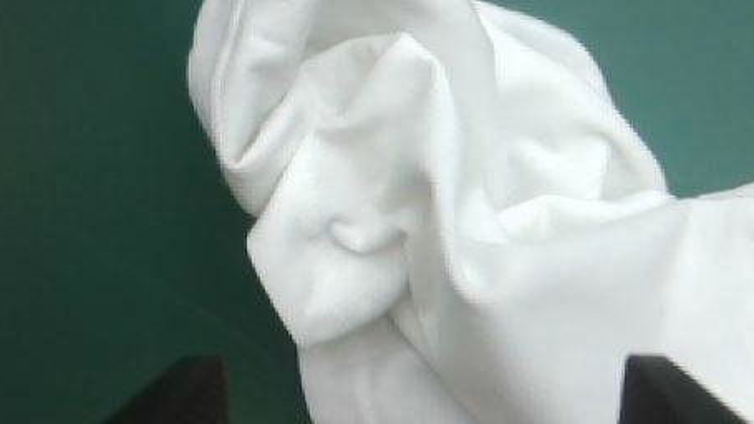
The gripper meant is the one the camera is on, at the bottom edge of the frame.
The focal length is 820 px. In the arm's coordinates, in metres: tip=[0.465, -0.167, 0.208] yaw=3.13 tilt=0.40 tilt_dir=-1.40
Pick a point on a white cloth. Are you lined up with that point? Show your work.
White cloth: pixel (532, 280)
Where the gripper would land: (456, 327)
Offset right in the picture ≈ 0.021 m
Offset up in the picture ≈ 0.011 m
Picture right, in the arm's axes = (cos(yaw), sin(yaw)) = (cos(3.13), sin(3.13)) = (-1.000, 0.012)
Picture up, in the arm's axes = (-sin(yaw), cos(yaw)) = (-0.012, -1.000)
Move = offset right × picture right + offset up × picture up = 0.021 × (-1.000, 0.012) + 0.011 × (-0.012, -1.000) = (-0.021, -0.011) m
Goal = tip + move = (0.465, -0.167) + (-0.021, -0.011) = (0.444, -0.178) m
Distance to move = √((-0.021)² + (-0.011)²) = 0.024 m
Lined up (within 0.02 m)? 0.024 ≥ 0.02, so no
